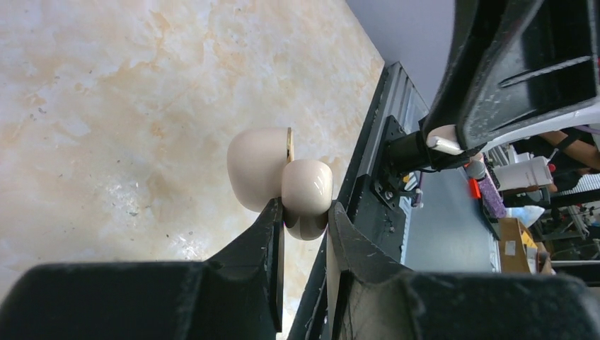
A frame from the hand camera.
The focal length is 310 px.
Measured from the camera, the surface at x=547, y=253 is 3.115 meters away.
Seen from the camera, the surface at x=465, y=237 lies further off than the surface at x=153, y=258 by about 0.483 meters.
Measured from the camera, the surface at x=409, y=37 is 0.678 meters away.
